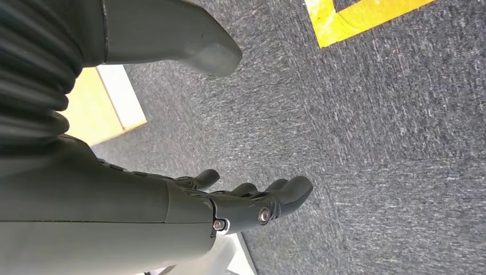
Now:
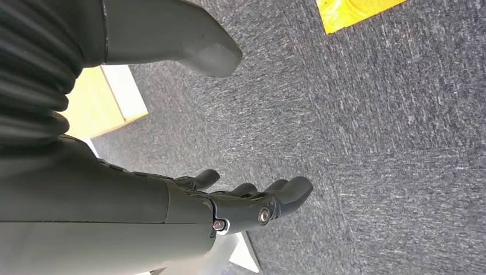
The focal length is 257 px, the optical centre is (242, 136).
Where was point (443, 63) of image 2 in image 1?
[432, 78]
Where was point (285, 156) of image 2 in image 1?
[281, 165]
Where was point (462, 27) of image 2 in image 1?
[448, 43]
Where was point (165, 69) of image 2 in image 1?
[164, 79]
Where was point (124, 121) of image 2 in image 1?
[123, 130]
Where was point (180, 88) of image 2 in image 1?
[178, 98]
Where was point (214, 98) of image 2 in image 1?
[212, 108]
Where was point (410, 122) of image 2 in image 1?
[402, 133]
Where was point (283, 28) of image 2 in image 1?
[279, 41]
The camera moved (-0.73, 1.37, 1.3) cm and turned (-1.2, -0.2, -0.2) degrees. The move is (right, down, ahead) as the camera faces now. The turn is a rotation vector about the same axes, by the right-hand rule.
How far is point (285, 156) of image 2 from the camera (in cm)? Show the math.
In image 1: (281, 165)
Lens distortion: small
With the camera's turn undone = (281, 165) rotated by (1.2, 0.2, 0.2) degrees = (282, 160)
Shift in y = 160 - 156 = 4 px, too small to triangulate
Estimated depth ≈ 84.2 cm
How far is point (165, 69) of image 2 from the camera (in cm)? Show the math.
In image 1: (164, 79)
Lens distortion: small
With the camera's turn undone = (164, 79) rotated by (1.2, 0.2, 0.2) degrees = (165, 73)
Shift in y = 73 - 69 = 4 px, too small to triangulate
Estimated depth ≈ 107.4 cm
